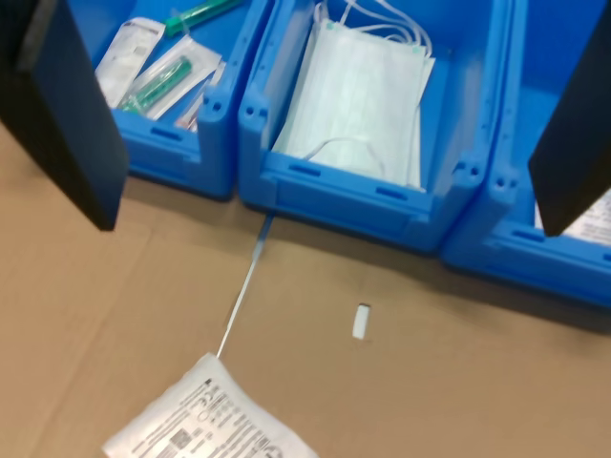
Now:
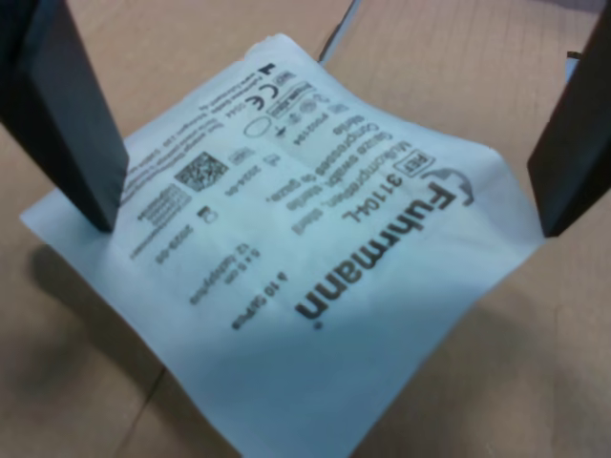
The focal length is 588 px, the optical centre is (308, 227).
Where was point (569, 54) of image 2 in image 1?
[361, 304]
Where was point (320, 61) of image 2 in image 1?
[229, 324]
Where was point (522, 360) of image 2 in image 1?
out of view
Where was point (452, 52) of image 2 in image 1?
[298, 311]
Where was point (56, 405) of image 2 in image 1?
out of view
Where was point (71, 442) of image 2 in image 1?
out of view
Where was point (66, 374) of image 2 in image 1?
out of view
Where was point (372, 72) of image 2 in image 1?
[255, 330]
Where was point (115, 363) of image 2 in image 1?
out of view
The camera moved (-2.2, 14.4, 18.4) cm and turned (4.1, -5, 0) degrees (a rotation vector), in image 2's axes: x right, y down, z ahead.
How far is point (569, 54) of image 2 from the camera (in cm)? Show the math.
Same point in image 1: (361, 304)
Lens distortion: small
Without the rotation = (361, 304) rotated by (-4.1, 5, 0) degrees = (414, 348)
Disparity in y = 348 − 54 = 294 px
Pixels from centre = 348 − 227 = 121 px
Depth = (focal length × move down − pixels from centre × move ahead) ÷ disparity = (588 × 14.4 − 121 × 18.4) ÷ 294 = (8467.2 − 2226.4) ÷ 294 = 6240.8 ÷ 294 = 21.2 cm
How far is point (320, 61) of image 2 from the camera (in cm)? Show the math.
Same point in image 1: (229, 324)
Lens distortion: small
Without the rotation = (229, 324) rotated by (-4.1, 5, 0) degrees = (280, 367)
Disparity in y = 367 − 61 = 306 px
Pixels from centre = 367 − 227 = 140 px
Depth = (focal length × move down − pixels from centre × move ahead) ÷ disparity = (588 × 14.4 − 140 × 18.4) ÷ 306 = (8467.2 − 2576) ÷ 306 = 5891.2 ÷ 306 = 19.3 cm
